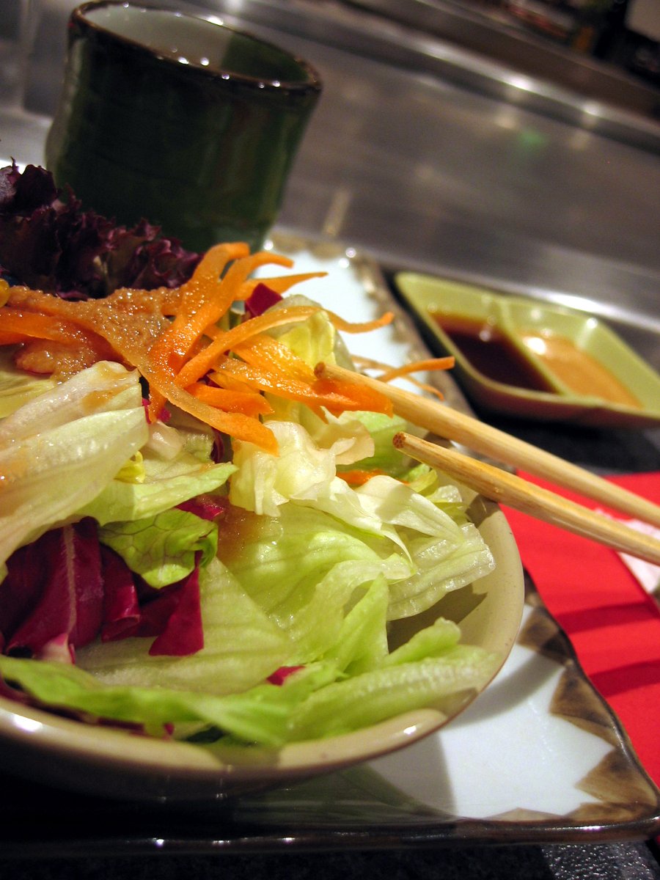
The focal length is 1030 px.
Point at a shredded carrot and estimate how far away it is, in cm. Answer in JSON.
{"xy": [239, 337], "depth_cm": 21.3}
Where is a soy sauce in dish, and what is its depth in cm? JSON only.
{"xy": [492, 352], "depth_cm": 40.6}
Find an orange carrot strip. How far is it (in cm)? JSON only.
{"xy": [305, 384], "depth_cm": 21.4}
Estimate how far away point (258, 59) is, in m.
0.30
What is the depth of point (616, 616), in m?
0.27
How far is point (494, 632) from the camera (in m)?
0.19
